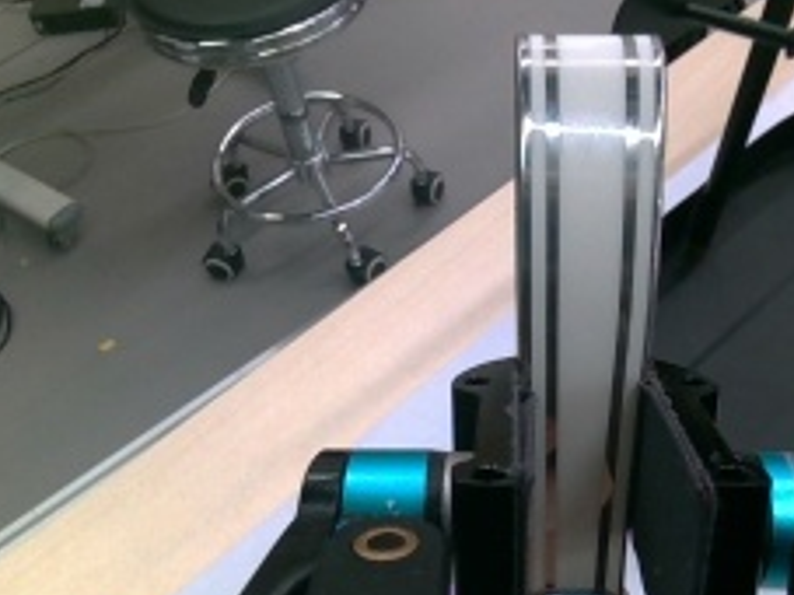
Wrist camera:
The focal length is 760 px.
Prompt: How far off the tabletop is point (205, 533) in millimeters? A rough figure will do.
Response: 0

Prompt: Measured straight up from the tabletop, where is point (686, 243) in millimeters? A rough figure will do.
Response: 17

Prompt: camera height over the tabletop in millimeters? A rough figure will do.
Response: 304

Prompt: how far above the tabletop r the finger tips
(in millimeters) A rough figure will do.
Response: 208

